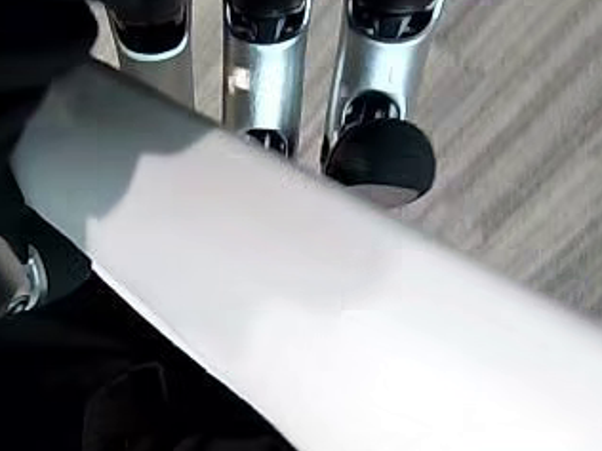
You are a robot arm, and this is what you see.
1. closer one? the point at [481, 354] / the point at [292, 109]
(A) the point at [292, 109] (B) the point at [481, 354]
(B)
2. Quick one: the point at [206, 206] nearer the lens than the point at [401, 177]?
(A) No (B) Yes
(B)
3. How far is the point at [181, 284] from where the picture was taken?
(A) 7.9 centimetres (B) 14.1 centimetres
(A)
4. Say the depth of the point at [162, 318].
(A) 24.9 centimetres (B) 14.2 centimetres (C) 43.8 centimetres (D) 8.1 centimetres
(D)
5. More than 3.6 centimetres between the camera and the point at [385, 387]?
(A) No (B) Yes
(B)
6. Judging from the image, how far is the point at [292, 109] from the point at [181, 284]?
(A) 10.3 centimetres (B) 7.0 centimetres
(B)
